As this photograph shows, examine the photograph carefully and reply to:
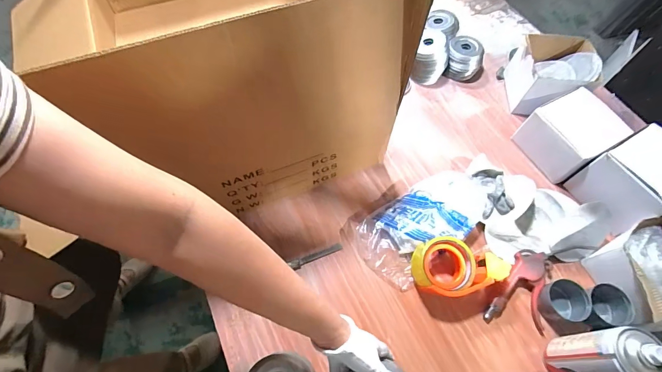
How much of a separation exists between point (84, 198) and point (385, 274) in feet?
1.57

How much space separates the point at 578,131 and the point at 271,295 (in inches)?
25.65

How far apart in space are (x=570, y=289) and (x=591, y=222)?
133 millimetres

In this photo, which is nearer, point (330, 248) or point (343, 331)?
point (343, 331)

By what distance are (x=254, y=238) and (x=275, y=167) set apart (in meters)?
0.22

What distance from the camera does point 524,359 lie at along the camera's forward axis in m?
0.56

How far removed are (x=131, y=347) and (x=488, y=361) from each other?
1.18m

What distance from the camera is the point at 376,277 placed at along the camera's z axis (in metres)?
0.61

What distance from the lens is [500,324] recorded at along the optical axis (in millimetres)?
587

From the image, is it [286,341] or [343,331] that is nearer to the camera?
[343,331]

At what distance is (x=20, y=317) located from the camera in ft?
1.50

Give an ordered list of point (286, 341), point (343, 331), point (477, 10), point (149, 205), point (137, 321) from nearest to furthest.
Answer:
point (149, 205)
point (343, 331)
point (286, 341)
point (477, 10)
point (137, 321)

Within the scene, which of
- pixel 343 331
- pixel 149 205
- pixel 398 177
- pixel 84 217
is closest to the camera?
pixel 84 217

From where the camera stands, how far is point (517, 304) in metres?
0.60

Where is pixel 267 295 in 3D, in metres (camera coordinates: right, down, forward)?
(-0.067, 0.116, 0.363)

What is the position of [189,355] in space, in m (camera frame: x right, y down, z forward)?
(-0.479, 0.574, 1.165)

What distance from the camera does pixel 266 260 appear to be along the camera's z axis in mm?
354

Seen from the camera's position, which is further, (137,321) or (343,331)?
(137,321)

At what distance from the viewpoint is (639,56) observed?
1.35 metres

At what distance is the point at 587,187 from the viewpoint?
67.3 cm

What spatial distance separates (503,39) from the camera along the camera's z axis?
102.9 centimetres

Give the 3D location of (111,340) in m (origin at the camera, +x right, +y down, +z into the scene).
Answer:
(-0.771, 0.543, 1.202)

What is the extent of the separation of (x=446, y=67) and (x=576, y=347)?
0.63 meters
